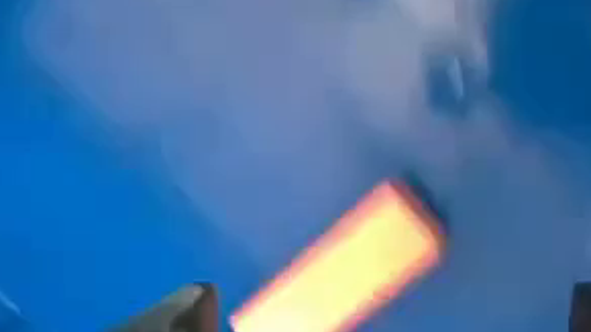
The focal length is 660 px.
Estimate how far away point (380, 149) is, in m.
0.212
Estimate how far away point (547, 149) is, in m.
0.197
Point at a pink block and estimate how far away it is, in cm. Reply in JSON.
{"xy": [339, 275], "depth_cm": 19.5}
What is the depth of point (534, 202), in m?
0.202
